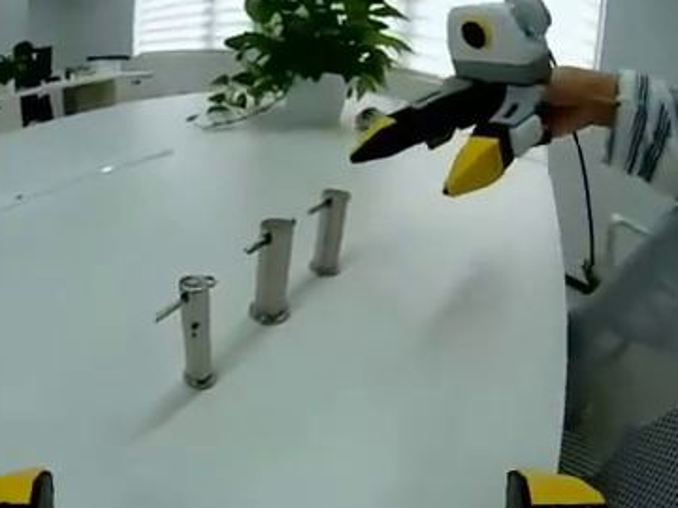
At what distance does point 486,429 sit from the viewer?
199 mm

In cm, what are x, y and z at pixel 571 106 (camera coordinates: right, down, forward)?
(19.7, -12.7, 27.6)

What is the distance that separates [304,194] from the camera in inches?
18.25

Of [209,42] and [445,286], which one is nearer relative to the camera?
[445,286]

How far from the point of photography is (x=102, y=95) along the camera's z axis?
2.680 meters

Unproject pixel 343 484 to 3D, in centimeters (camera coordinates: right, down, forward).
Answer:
(0.5, 10.2, 15.8)

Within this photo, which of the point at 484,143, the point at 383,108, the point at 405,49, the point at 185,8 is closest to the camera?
the point at 484,143

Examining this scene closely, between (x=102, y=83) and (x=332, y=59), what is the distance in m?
2.820

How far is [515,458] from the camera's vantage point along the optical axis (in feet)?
0.601

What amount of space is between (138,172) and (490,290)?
44.4cm

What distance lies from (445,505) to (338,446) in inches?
2.39

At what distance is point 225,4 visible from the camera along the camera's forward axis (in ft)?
9.117

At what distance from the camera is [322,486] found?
0.155m

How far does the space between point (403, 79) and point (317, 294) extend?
7.566 feet

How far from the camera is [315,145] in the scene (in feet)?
2.300

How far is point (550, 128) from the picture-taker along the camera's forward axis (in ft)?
0.956

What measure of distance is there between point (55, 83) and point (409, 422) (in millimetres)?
3485

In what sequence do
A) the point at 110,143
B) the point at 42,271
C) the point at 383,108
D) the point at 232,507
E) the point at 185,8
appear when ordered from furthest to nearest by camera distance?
the point at 185,8 → the point at 383,108 → the point at 110,143 → the point at 42,271 → the point at 232,507

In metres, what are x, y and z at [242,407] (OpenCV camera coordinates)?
(-0.048, 0.077, 0.186)

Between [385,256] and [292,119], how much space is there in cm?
61.5

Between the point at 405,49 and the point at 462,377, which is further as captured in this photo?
the point at 405,49

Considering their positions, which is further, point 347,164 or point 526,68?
point 347,164

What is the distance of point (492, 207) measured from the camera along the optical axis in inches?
22.13
